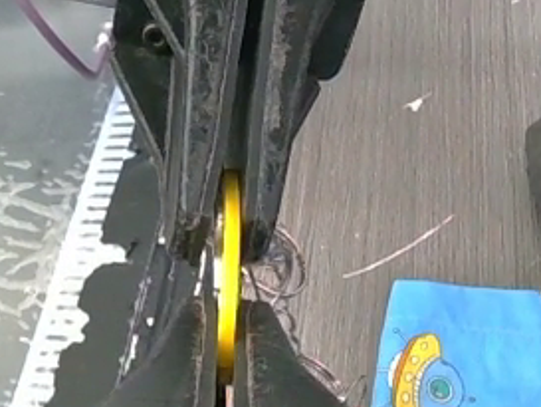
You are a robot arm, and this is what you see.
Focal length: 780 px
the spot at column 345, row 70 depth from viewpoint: 22.9 inches
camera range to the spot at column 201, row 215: 5.4 inches
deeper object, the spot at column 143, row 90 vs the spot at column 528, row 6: the spot at column 528, row 6
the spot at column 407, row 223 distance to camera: 19.5 inches
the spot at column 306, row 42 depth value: 5.7 inches
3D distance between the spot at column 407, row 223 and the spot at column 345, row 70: 5.7 inches
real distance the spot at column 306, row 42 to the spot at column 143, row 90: 2.0 inches
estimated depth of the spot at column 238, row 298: 5.0 inches
